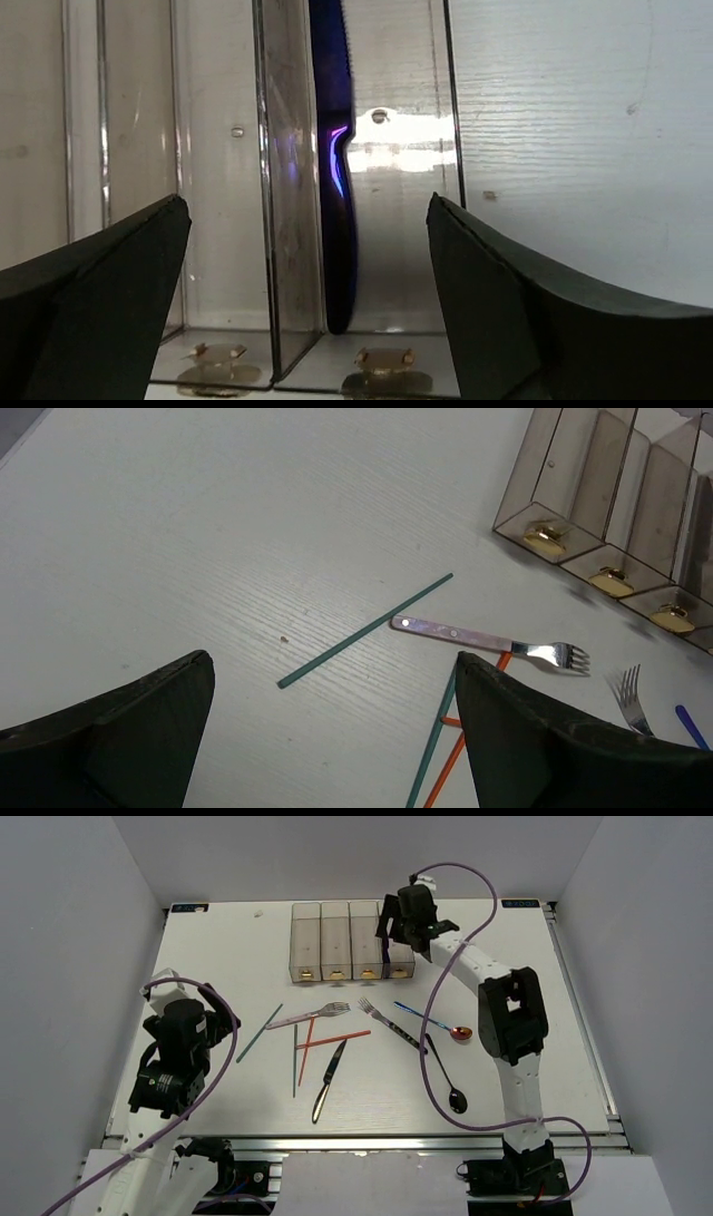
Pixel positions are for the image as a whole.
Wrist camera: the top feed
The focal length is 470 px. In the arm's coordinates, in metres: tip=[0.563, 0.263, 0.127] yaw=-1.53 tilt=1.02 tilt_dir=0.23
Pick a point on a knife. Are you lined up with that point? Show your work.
Knife: pixel (334, 148)
Going straight down, the gripper lands at: (370, 207)
Gap right in the picture ≈ -0.018 m
Gap up in the picture ≈ 0.031 m
Picture right, in the arm's axes = (cos(yaw), sin(yaw)) = (cos(-1.53), sin(-1.53)) = (0.041, -0.999)
Picture up, in the arm's axes = (-sin(yaw), cos(yaw)) = (0.999, 0.041)
Move = gap right × picture right + gap up × picture up = -0.018 × (0.041, -0.999) + 0.031 × (0.999, 0.041) = (0.030, 0.019) m
New position = tip + move = (0.563, 0.263) + (0.030, 0.019) = (0.593, 0.282) m
Length of the move = √(0.030² + 0.019²) = 0.036 m
Lined up (within 0.02 m)? 0.036 ≥ 0.02, so no
